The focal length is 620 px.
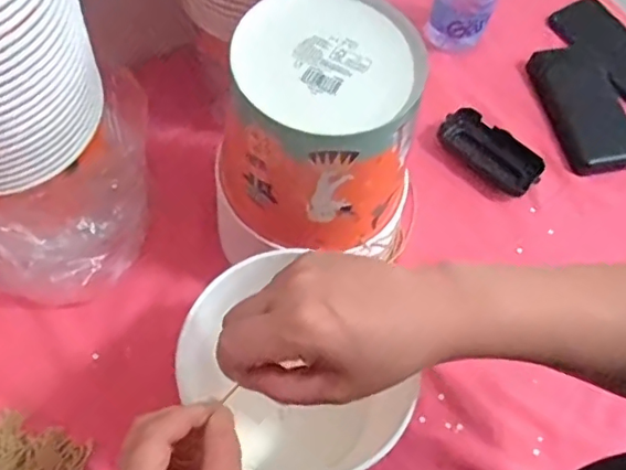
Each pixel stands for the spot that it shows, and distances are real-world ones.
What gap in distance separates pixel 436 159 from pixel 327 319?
408 millimetres

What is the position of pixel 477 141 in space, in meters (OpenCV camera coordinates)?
(0.170, -0.096, 0.662)

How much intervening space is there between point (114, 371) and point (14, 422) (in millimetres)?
88

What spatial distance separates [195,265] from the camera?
0.589 metres

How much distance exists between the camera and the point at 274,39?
427mm

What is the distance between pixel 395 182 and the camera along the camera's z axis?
0.465 m

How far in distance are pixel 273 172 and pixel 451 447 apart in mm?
281

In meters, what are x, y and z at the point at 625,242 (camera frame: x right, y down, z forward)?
(0.313, 0.008, 0.645)

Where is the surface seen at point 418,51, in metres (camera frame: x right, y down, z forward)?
(0.072, -0.126, 0.440)

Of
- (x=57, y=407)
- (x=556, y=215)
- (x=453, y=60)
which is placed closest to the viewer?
(x=57, y=407)

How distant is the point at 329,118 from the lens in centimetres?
40.7

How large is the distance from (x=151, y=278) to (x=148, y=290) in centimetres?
1.5

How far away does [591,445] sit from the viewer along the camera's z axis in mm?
529

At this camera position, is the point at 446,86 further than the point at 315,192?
Yes

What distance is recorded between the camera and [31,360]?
21.18 inches

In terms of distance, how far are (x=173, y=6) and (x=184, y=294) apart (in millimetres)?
271

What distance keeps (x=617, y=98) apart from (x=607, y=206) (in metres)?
0.129

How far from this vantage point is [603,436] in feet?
1.731

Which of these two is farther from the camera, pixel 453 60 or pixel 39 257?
pixel 453 60

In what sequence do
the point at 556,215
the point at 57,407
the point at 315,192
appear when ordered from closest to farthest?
the point at 315,192
the point at 57,407
the point at 556,215

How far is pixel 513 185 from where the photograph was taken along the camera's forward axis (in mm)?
645

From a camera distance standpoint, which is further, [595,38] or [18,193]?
[595,38]

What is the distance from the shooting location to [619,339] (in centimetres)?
32.1
